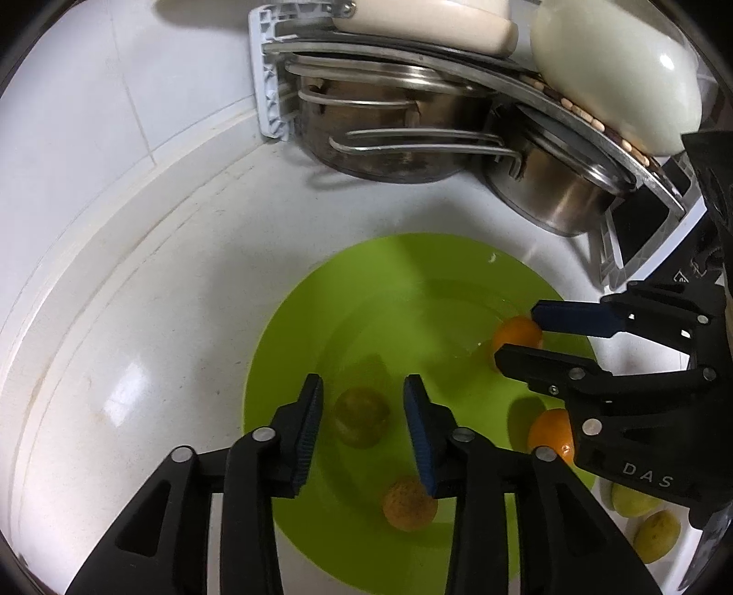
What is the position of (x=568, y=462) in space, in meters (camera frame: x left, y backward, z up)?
(-0.110, -0.105, -0.081)

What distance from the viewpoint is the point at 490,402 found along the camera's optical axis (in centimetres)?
14.7

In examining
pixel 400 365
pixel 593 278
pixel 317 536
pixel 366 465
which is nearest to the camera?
pixel 317 536

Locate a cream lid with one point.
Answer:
[619,68]

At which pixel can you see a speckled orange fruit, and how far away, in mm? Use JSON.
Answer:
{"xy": [409, 503], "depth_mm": 101}

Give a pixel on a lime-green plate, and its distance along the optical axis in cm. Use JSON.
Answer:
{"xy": [403, 275], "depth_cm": 17.7}

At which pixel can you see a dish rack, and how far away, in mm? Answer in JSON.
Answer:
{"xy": [276, 90], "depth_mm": 209}

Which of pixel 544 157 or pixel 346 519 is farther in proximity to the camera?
pixel 544 157

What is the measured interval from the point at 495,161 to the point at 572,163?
0.083 m

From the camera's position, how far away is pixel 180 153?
7.58 inches

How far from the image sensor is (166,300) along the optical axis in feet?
0.562

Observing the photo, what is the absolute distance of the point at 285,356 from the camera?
0.142 metres

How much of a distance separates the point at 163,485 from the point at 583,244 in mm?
366

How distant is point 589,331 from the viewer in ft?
0.382

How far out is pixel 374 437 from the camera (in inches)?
4.92

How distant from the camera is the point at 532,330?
13.8 centimetres

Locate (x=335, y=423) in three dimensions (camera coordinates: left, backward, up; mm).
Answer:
(13, -126, -54)

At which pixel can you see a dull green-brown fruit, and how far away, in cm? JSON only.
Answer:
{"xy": [360, 416], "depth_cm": 12.2}

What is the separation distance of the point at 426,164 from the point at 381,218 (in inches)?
2.77

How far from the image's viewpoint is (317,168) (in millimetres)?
251

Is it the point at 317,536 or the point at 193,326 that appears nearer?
the point at 317,536

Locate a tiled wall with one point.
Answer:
(115, 90)

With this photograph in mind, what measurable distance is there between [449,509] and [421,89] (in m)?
0.260
